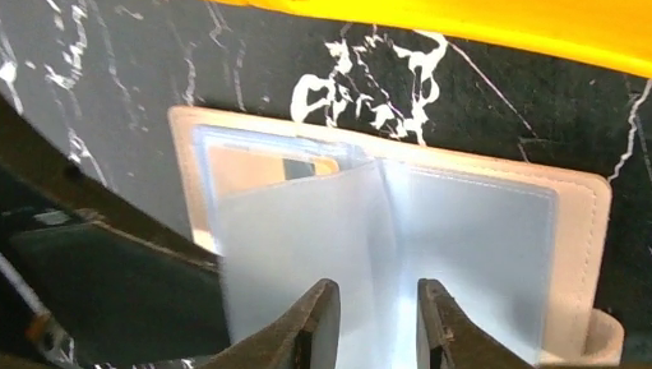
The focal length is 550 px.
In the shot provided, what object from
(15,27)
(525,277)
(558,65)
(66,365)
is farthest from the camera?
(15,27)

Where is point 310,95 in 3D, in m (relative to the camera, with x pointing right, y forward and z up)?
(-0.004, 0.183, 0.028)

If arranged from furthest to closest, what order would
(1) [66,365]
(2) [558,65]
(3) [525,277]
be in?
1. (1) [66,365]
2. (3) [525,277]
3. (2) [558,65]

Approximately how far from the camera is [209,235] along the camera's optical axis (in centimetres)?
24.4

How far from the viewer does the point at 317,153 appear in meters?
0.18

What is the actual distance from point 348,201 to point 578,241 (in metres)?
0.07

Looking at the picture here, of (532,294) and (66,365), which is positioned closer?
(532,294)

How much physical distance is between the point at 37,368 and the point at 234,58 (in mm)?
117

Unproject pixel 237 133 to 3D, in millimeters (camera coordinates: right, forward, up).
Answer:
(-30, 202, 17)

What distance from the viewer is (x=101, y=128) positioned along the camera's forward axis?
26.4cm

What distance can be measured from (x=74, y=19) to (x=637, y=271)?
0.23m

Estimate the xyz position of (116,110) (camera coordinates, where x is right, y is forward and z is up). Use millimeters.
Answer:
(-88, 252, 31)

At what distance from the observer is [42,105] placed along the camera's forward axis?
28.8cm

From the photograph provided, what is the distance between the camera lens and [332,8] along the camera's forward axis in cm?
12.3

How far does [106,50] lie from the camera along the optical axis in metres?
0.24

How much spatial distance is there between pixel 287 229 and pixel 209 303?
1.26 inches

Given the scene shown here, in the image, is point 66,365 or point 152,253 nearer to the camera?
point 152,253

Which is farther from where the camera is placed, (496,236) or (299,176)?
(299,176)

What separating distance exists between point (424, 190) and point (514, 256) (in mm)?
33

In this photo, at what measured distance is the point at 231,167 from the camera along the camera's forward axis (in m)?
0.21

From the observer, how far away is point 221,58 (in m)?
0.20

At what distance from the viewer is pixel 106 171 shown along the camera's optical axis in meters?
0.28

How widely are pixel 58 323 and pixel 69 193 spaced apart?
4.9 cm
